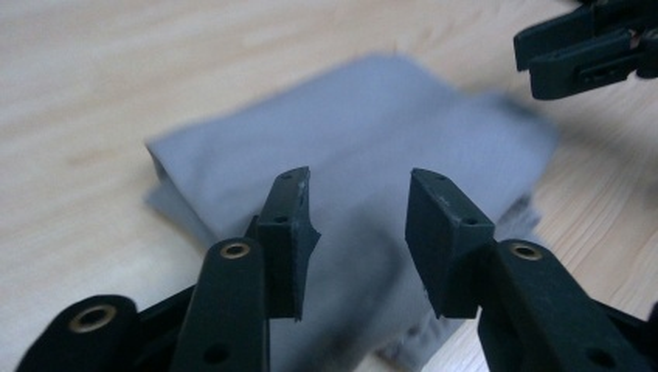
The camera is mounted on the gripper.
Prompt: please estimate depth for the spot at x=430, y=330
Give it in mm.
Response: 153 mm

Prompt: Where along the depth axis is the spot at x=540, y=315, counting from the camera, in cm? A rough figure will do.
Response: 5 cm

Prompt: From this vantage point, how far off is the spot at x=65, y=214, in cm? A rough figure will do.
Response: 17 cm

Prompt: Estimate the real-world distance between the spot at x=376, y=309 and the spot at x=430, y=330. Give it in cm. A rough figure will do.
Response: 5 cm

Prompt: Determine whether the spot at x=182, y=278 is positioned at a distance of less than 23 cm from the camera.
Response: yep

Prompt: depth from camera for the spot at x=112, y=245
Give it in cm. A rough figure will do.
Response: 17 cm

